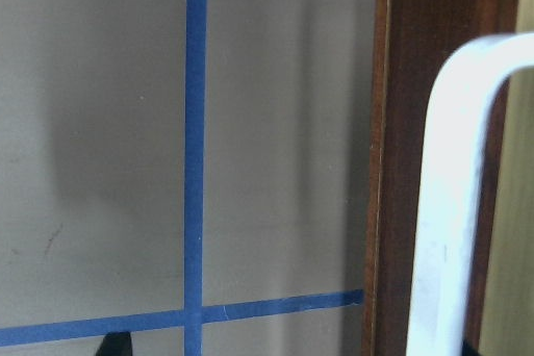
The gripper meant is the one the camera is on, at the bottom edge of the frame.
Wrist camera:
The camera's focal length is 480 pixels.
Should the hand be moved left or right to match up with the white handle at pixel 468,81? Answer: Pretty sure it's right.
